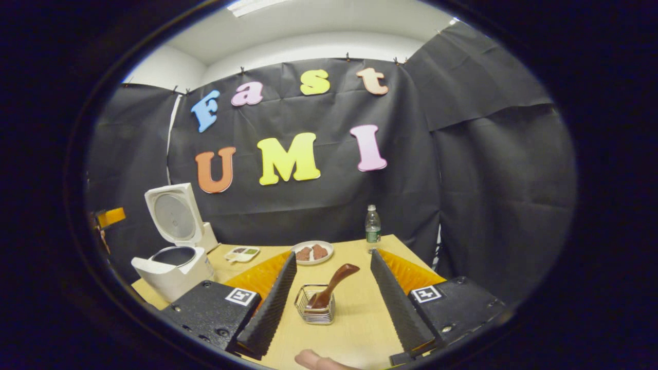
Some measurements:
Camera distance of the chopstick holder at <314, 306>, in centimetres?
27.0 cm
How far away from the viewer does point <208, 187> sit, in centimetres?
80.0 cm
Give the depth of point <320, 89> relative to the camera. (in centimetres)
89.4 cm
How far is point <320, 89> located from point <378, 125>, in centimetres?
46.3 cm
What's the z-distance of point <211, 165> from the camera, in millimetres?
800 mm
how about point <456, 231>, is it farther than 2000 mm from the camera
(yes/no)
no
